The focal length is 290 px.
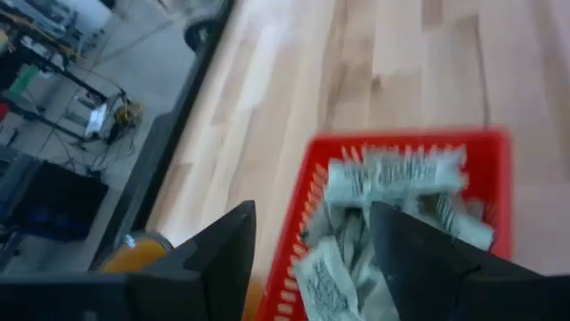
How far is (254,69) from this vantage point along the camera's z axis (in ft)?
1.270

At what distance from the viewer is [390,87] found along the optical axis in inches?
10.02

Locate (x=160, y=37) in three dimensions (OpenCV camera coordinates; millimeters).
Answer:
(-1464, -1453, 3305)

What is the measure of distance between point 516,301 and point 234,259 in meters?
0.060

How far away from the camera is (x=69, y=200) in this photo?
82.83 inches

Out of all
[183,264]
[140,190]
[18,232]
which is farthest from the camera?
[18,232]

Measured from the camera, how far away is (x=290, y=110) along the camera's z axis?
31.1 cm

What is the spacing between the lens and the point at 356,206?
18.0 centimetres

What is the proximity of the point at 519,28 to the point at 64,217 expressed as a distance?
2622mm

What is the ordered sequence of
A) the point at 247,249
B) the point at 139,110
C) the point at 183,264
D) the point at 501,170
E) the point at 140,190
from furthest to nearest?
1. the point at 139,110
2. the point at 140,190
3. the point at 501,170
4. the point at 247,249
5. the point at 183,264

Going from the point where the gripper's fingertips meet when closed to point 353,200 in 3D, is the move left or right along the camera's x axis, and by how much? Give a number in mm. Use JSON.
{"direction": "right", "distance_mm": 28}

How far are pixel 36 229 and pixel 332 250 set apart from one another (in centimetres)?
253.2

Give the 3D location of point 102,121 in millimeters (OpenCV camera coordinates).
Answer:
(-1748, -391, 2708)

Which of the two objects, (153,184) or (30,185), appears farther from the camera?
(30,185)

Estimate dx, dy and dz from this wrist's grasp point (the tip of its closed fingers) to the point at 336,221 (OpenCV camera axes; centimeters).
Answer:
(2.0, 1.7, 7.0)

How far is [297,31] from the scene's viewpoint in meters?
0.373

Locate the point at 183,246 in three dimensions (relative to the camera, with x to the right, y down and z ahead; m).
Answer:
(-0.025, 0.020, 0.070)

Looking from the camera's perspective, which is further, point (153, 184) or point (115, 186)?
point (115, 186)

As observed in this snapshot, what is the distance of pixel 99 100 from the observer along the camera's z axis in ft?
9.732

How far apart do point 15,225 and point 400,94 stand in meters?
2.501

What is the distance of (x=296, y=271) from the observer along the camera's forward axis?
0.537 ft

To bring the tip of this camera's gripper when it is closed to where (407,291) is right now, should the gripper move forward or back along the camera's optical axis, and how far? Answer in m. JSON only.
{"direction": "back", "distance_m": 0.030}

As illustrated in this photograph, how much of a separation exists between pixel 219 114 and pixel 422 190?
29.3 cm

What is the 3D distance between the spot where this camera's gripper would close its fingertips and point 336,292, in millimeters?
51

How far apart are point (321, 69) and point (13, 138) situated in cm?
378.1

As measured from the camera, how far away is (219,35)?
0.481 m

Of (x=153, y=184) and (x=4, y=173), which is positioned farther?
(x=4, y=173)
